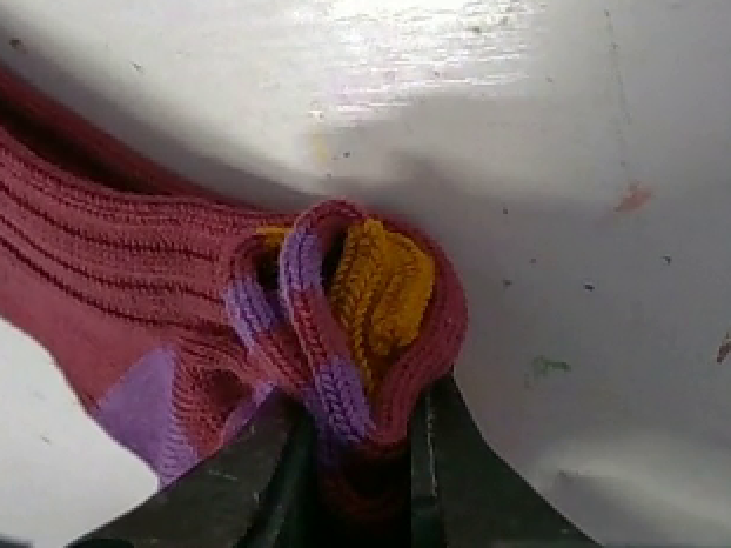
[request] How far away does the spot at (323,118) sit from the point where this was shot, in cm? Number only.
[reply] 13.6
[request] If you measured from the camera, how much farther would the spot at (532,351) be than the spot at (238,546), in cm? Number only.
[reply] 7.3
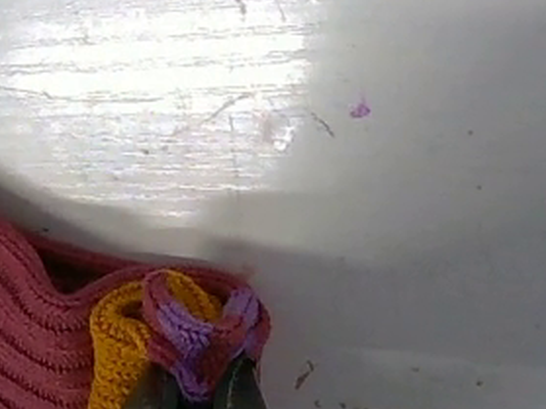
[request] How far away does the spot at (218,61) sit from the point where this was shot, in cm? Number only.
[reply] 13.0
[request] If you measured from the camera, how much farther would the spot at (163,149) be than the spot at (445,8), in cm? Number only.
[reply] 2.4
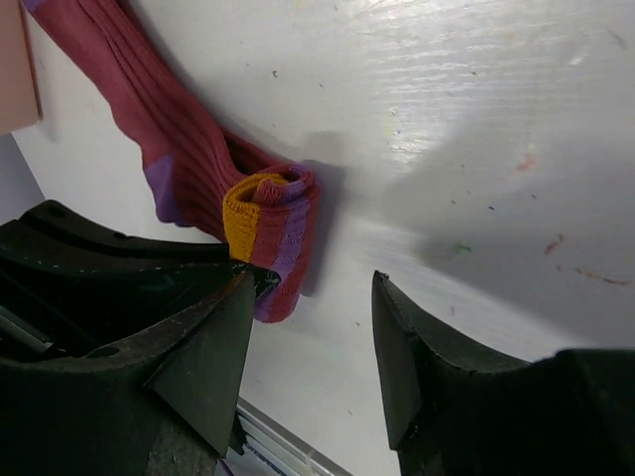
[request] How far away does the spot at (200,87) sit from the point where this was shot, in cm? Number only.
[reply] 19.9
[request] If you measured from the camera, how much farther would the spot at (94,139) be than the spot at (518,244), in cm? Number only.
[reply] 19.4
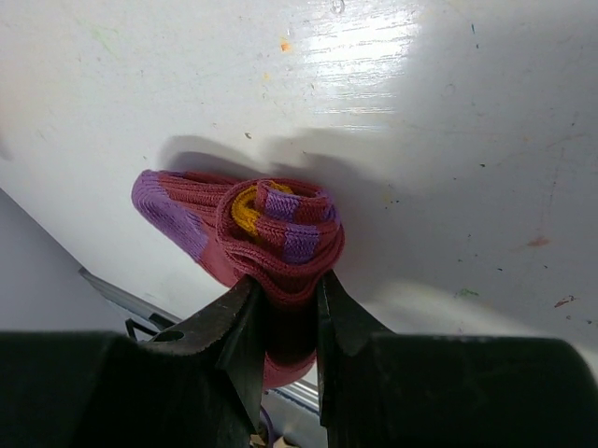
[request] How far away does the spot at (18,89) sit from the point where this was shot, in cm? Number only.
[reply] 22.3
